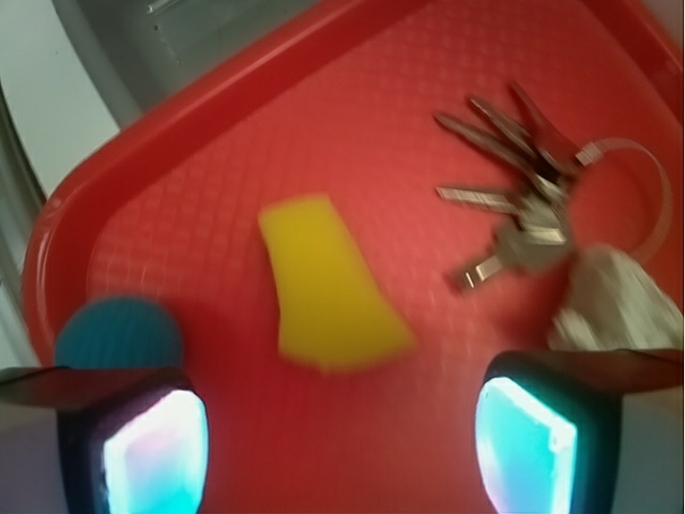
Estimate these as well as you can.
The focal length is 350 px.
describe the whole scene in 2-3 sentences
The view looks down on a red textured tray with a raised rim, with a yellow tapered piece near the middle and keys on a ring to the upper right. A blue ridged round object sits at the left and a whitish object at the right, both partly behind gripper fingers with bright cyan-white pads. The image is a bit blurry, and grey and white surfaces show beyond the tray at the upper left.
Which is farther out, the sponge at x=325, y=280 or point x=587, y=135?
point x=587, y=135
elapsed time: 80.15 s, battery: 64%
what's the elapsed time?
80.15 s
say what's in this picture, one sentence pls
A gripper with two glowing fingertips is over a red tray holding a yellow block-like piece, a bunch of keys, a blue rounded object and a pale crumpled-looking item.
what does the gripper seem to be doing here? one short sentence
It seems to be hovering over a tray of small objects, possibly to pick one up.
